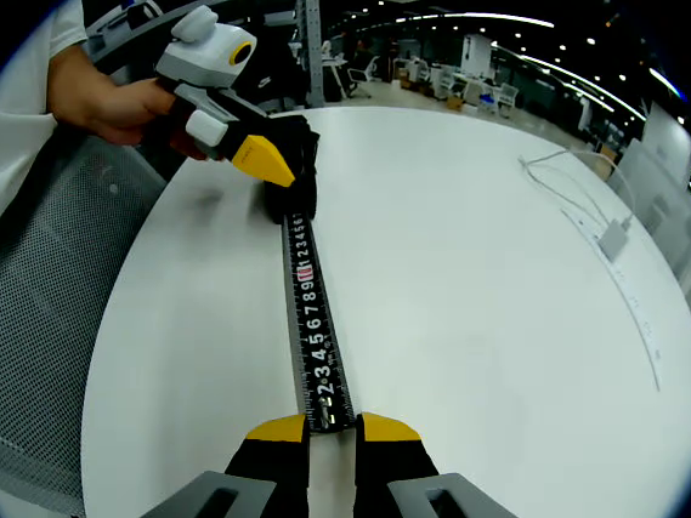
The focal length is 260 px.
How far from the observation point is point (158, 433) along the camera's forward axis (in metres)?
0.098

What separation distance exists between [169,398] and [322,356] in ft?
0.347

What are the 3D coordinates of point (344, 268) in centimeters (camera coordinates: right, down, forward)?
(-0.1, 0.7, 18.8)

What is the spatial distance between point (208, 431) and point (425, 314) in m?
0.157

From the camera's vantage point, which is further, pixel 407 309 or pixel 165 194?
pixel 165 194

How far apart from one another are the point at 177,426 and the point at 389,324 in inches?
5.94

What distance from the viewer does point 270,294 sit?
17.2 cm

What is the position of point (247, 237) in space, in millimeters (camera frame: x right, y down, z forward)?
(-84, -20, 210)

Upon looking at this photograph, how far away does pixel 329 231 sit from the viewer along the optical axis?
216 mm

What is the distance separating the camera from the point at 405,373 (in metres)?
0.138

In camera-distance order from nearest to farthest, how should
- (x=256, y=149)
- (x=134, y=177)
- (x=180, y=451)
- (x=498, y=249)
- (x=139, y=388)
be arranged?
(x=180, y=451) < (x=139, y=388) < (x=256, y=149) < (x=498, y=249) < (x=134, y=177)

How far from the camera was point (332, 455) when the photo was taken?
0.341 ft

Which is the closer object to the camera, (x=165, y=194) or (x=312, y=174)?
(x=312, y=174)

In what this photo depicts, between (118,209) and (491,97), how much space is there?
4.613 meters

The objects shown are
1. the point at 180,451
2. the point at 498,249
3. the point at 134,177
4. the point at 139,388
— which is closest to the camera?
the point at 180,451

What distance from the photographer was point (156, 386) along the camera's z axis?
4.68 inches

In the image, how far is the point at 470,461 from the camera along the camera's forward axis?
0.099 m

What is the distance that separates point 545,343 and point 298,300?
19.0cm

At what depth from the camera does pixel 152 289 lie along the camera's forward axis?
170 millimetres

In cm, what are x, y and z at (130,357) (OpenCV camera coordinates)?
(-15.8, 6.8, 12.9)

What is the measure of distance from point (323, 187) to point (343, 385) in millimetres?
201

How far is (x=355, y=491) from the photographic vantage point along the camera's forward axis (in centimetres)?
8.9

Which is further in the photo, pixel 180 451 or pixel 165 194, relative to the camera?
pixel 165 194
